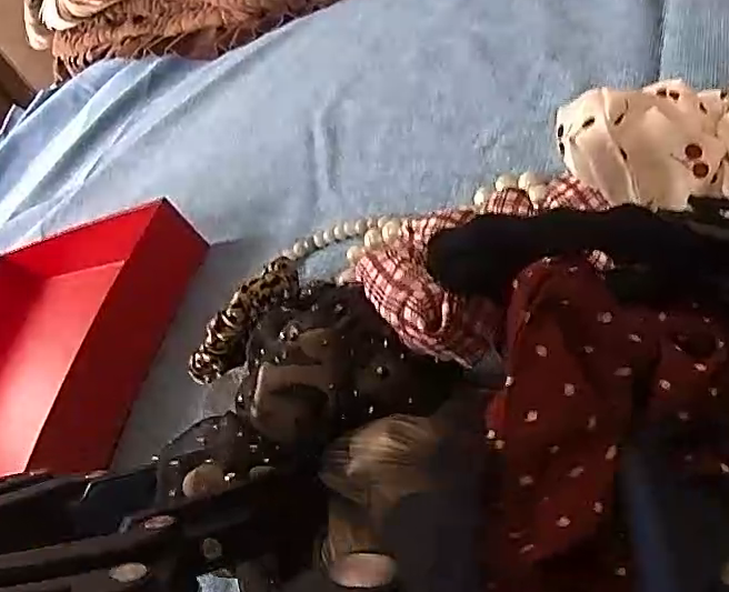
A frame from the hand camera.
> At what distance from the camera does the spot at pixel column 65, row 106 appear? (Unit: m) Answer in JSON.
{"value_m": 0.696}
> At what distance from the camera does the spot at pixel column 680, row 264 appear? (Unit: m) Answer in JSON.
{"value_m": 0.115}
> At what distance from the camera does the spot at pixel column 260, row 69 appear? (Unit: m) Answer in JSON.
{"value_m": 0.469}
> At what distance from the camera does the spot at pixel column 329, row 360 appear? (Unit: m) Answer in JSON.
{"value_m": 0.159}
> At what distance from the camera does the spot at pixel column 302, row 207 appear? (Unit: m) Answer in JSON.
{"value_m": 0.312}
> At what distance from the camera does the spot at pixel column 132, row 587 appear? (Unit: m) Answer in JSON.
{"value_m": 0.116}
